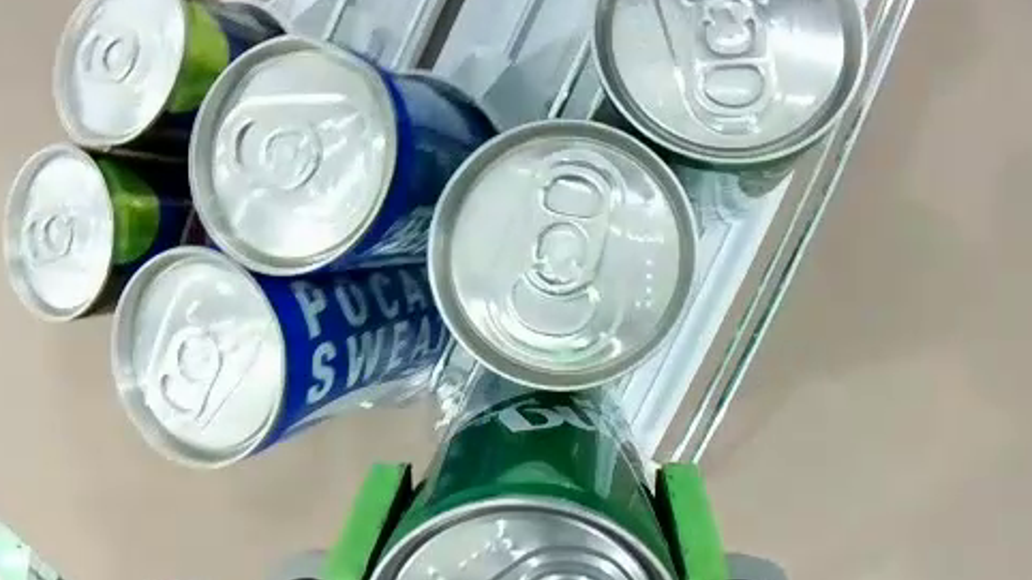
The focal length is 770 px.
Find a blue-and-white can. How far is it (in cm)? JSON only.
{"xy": [326, 155], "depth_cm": 15.9}
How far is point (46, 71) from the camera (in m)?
0.354
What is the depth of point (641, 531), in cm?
11.1
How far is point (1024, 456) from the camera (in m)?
0.251
